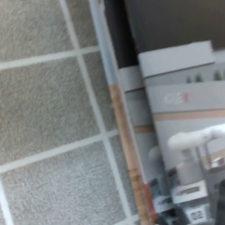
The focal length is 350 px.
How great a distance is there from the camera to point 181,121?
0.177 m

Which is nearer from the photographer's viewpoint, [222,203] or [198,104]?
[222,203]

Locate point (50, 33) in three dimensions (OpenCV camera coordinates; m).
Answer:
(-0.031, -0.040, 0.176)

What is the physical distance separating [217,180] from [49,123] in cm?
8.9

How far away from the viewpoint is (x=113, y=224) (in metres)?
0.173

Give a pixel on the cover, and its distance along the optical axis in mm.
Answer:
(204, 90), 183 mm

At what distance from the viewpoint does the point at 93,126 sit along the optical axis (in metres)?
0.176

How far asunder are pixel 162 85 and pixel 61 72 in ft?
0.169

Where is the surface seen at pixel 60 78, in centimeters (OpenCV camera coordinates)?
(-2.6, -1.7, 17.4)

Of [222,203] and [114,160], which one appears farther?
[114,160]

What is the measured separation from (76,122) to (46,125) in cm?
1.5

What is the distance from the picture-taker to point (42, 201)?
160 millimetres

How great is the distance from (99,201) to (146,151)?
0.034m

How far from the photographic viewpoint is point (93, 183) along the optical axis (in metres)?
0.172

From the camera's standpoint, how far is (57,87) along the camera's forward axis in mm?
172

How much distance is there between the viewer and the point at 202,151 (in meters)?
0.178

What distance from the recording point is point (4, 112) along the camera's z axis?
0.518 ft
